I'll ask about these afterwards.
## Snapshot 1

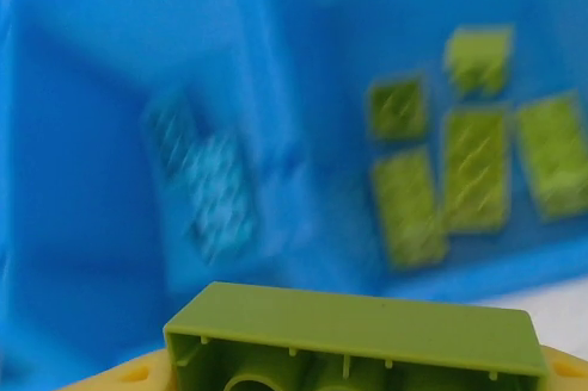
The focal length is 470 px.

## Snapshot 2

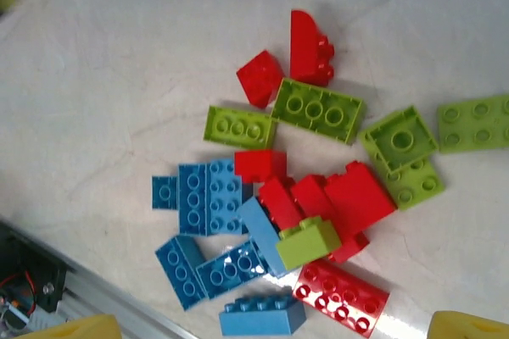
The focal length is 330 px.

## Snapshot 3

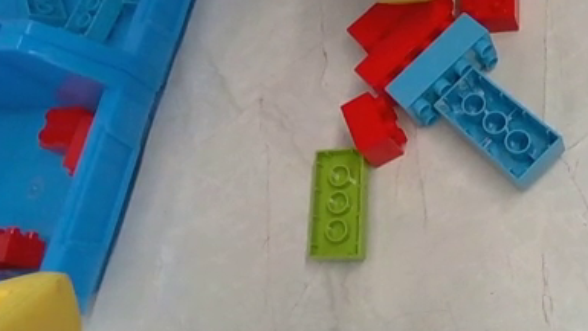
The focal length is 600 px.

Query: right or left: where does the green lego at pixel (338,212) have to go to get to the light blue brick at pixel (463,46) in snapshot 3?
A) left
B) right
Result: B)
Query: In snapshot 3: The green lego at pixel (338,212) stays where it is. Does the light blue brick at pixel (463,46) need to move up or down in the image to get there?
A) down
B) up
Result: A)
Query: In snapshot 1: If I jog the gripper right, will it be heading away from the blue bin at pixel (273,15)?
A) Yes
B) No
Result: A)
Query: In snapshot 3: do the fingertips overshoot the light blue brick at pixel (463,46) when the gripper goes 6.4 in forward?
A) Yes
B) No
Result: B)
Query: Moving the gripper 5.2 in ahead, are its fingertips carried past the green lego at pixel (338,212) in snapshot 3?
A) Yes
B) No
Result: B)
